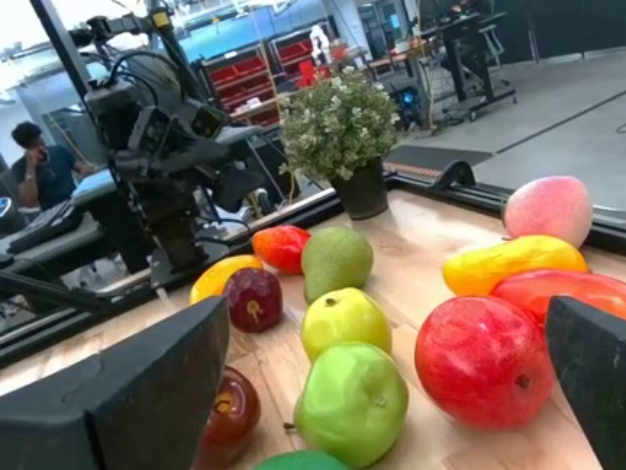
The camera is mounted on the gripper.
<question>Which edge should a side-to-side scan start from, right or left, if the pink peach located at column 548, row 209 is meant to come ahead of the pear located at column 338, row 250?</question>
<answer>right</answer>
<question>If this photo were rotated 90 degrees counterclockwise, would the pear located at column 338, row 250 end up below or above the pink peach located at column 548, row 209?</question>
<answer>below</answer>
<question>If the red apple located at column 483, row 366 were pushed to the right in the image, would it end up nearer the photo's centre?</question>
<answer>no</answer>
